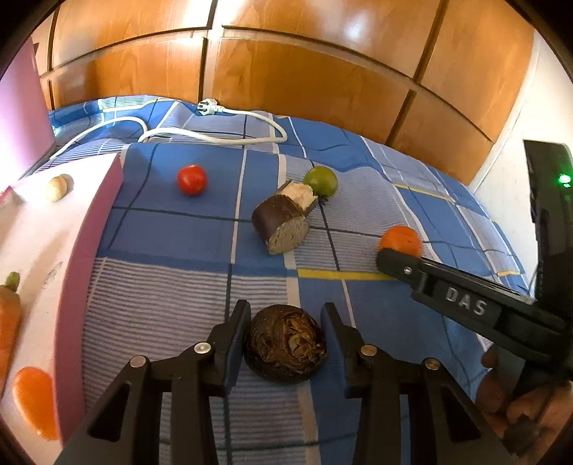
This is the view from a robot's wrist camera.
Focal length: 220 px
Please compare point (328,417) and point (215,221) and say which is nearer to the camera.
Point (328,417)
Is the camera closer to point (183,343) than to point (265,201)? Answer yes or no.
Yes
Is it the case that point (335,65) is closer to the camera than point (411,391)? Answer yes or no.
No
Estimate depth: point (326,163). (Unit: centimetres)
26.0 centimetres
